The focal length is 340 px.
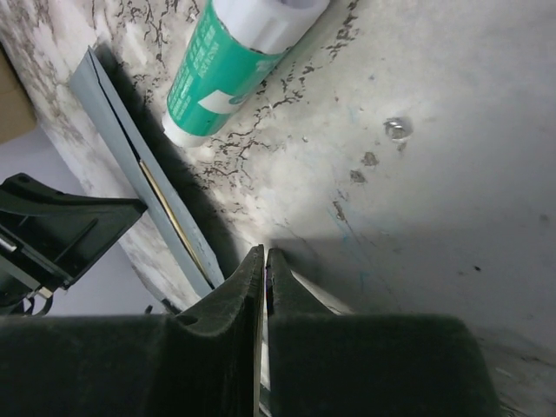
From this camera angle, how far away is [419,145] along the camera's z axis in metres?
0.070

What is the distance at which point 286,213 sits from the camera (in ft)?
0.412

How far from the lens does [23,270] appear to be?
10.63 inches

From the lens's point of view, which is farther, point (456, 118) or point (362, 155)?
point (362, 155)

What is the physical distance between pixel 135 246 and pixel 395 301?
51.8cm

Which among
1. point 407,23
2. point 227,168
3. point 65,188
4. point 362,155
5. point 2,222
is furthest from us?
point 65,188

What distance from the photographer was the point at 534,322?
0.072m

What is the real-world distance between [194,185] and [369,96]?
0.129 meters

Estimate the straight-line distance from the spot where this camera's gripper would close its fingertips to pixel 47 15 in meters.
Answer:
0.212

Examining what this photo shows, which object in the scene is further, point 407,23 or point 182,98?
point 182,98

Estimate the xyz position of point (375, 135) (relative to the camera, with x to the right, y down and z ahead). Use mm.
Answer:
(21, -17, 77)

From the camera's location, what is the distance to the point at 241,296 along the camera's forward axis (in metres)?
0.091

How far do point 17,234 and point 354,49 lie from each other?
304mm

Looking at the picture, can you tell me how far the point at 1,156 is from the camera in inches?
24.82

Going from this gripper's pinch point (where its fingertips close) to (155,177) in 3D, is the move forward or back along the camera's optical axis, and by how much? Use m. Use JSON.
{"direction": "forward", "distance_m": 0.065}

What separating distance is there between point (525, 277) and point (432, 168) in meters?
0.029

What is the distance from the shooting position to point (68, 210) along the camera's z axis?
0.902 feet

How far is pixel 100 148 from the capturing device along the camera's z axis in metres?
0.321

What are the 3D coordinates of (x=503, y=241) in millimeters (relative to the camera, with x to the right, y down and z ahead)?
(45, 6, 67)

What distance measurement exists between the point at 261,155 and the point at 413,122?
59 millimetres

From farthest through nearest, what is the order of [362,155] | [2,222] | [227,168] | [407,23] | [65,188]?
[65,188], [2,222], [227,168], [362,155], [407,23]

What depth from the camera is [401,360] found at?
0.031 meters

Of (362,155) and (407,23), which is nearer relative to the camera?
(407,23)

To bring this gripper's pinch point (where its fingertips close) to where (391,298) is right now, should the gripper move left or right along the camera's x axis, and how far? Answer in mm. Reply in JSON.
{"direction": "right", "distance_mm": 40}

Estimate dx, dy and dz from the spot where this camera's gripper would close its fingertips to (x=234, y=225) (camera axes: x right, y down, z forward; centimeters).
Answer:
(-1.7, -1.2, 2.1)

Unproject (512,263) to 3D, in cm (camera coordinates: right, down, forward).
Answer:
(4.7, 1.1, 6.8)

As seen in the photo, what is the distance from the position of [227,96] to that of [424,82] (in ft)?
0.149
